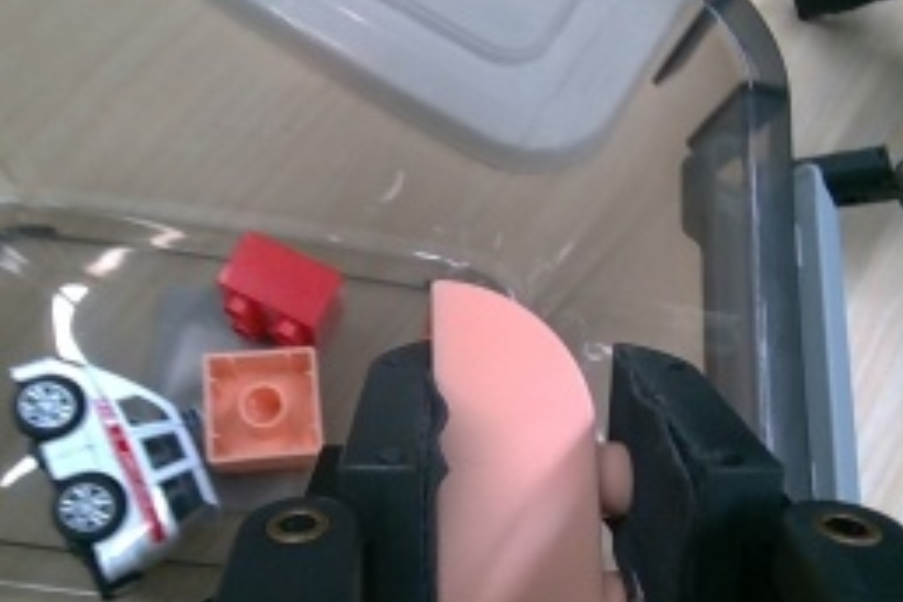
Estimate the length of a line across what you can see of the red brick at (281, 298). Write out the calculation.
Real size ≈ 3.4 cm
Edge pixels: (220, 270), (328, 321)
Size in the image = √((328 − 220)² + (321 − 270)²) = 119 px
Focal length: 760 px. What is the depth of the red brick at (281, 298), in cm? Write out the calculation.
Depth = focal length × real size / size in the image = 760 × 3.4 / 119 = 21.7 cm
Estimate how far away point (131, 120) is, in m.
0.266
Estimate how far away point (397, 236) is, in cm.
26.9
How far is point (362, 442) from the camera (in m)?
0.084
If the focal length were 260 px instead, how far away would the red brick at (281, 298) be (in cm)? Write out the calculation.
Depth = focal length × real size / size in the image = 260 × 3.4 / 119 = 7.4 cm
